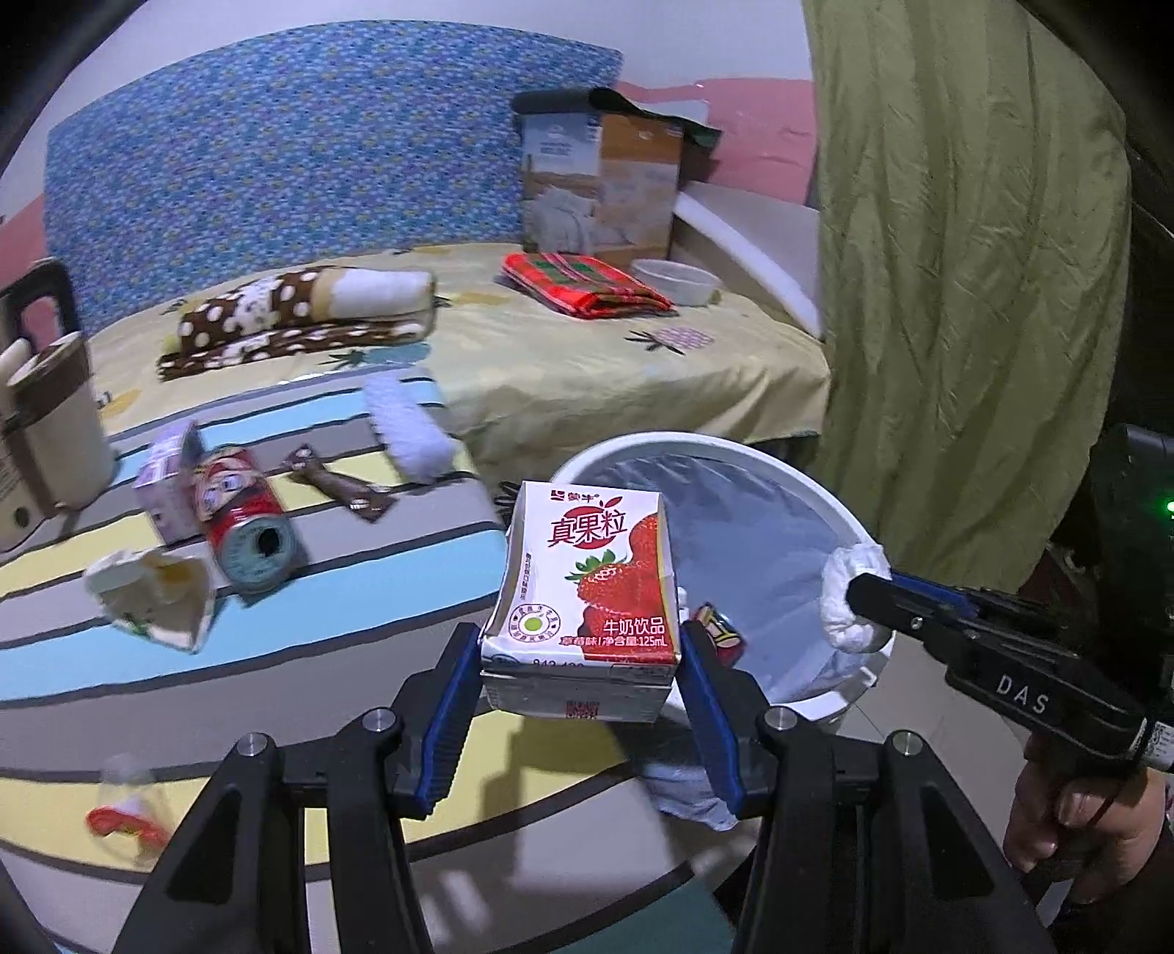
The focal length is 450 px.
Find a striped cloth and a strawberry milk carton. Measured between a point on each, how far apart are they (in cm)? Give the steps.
Striped cloth: at (580, 286), depth: about 80.9 cm
Strawberry milk carton: at (580, 637), depth: about 11.0 cm
Offset in the image plane: about 47.8 cm
Depth offset = 80.9 - 11.0 = 69.9 cm
Total distance = sqrt(offset in the image plane^2 + depth offset^2) = sqrt(47.8^2 + 69.9^2) = 84.7 cm
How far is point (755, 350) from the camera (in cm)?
80.3
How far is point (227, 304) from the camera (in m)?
0.50
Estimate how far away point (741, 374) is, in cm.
74.5
